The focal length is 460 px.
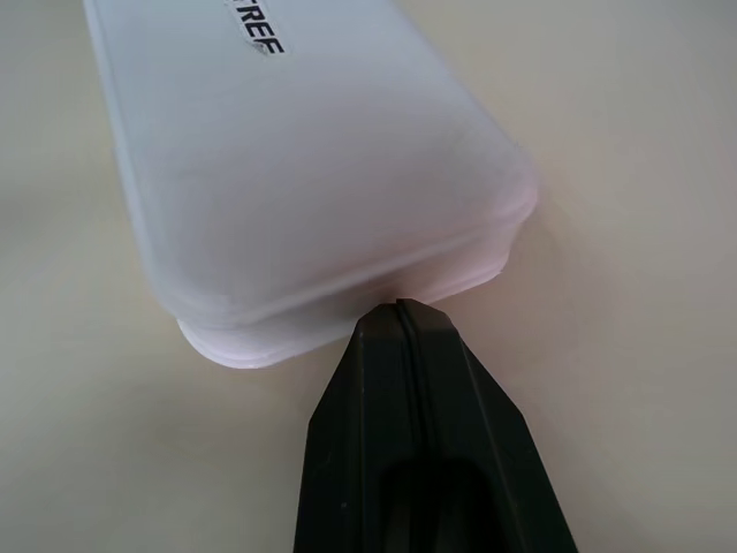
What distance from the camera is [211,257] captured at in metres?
0.081

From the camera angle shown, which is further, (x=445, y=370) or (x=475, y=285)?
(x=475, y=285)

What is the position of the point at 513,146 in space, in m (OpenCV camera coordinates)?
(0.033, -0.028, 0.099)

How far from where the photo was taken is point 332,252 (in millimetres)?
84

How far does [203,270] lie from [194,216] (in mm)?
12

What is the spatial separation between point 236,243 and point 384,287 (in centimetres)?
2.8

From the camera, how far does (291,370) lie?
9.3 cm

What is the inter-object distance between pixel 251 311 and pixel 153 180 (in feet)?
0.117

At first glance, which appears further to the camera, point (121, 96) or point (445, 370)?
point (121, 96)

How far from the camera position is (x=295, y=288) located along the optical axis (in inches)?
3.14

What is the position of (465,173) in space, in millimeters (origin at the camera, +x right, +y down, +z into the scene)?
(21, -21, 94)

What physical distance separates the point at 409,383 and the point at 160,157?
0.068 meters

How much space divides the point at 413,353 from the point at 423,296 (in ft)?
0.088

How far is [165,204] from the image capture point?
0.087 m

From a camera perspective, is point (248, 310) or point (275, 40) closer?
point (248, 310)

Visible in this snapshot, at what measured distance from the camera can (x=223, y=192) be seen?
88mm

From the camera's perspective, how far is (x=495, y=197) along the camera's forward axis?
91mm

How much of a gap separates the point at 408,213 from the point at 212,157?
0.042 meters

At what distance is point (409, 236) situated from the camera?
8.6 centimetres

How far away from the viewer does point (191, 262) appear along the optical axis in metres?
0.081

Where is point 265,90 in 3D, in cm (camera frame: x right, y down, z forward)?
(-2.3, -4.4, 10.6)
